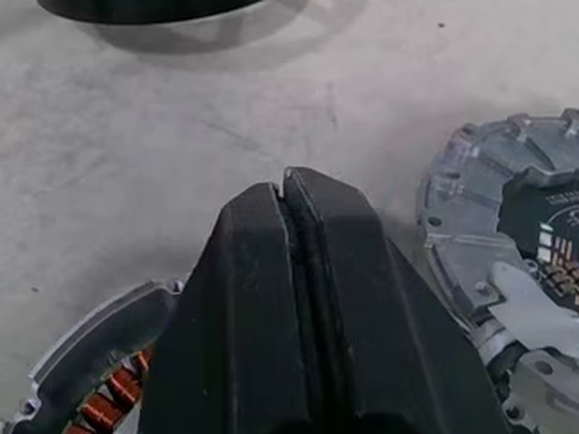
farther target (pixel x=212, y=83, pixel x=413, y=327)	pixel x=212, y=83
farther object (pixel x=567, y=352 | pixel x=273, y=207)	pixel x=567, y=352
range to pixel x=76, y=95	8.2 in
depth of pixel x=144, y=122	7.9 in
